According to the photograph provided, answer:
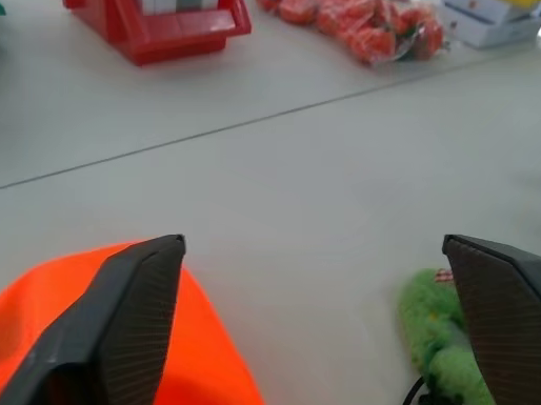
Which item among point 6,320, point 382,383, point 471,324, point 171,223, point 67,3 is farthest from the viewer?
point 67,3

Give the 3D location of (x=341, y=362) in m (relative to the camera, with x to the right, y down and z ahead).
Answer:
(0.033, 0.074, 0.187)

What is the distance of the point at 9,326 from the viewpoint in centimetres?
14.8

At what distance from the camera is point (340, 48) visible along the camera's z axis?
483mm

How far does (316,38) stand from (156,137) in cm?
28.2

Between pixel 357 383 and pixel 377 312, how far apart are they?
0.042m

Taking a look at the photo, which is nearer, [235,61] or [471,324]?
[471,324]

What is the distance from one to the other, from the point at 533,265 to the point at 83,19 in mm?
466

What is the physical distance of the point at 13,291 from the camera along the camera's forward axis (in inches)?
6.19

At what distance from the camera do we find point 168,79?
37.2 centimetres

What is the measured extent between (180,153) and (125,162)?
0.037 metres

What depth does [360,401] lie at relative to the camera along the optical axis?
0.571ft

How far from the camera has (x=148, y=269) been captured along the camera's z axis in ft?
0.261

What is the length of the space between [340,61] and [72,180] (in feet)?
1.042

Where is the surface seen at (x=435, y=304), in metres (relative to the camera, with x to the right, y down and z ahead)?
(0.080, 0.050, 0.198)

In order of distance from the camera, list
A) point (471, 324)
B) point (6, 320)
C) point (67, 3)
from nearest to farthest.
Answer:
1. point (471, 324)
2. point (6, 320)
3. point (67, 3)

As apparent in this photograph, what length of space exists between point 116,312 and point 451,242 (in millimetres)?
78

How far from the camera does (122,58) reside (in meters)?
0.389

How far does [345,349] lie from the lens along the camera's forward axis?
192 mm

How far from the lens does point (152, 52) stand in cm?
38.2

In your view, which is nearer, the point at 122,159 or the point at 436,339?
the point at 436,339

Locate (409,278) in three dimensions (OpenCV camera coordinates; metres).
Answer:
(0.079, 0.043, 0.233)

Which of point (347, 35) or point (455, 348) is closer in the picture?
point (455, 348)
